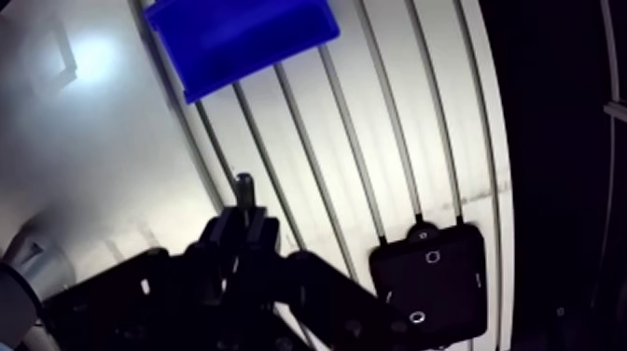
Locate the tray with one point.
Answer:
[449,286]

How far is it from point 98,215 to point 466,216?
1.628 ft

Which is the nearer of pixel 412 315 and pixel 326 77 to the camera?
pixel 326 77

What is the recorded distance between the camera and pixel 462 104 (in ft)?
1.160

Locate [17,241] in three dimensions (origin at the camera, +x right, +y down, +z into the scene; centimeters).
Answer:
(-49.8, 9.6, 45.2)

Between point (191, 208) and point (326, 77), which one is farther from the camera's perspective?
point (191, 208)

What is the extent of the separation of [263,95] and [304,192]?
0.121 metres

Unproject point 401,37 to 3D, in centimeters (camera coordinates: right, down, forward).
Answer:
(9.3, -14.9, 33.2)

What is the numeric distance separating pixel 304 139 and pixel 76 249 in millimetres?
408

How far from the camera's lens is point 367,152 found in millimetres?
388

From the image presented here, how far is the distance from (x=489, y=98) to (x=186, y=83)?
32.1cm

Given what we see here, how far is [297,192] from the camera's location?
0.416m

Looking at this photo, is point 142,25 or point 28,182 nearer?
point 142,25

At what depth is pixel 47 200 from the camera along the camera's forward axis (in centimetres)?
44.6

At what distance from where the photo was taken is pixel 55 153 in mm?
411

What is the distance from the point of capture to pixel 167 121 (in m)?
0.379

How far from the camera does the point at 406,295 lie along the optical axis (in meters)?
0.460

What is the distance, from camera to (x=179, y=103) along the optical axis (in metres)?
0.383
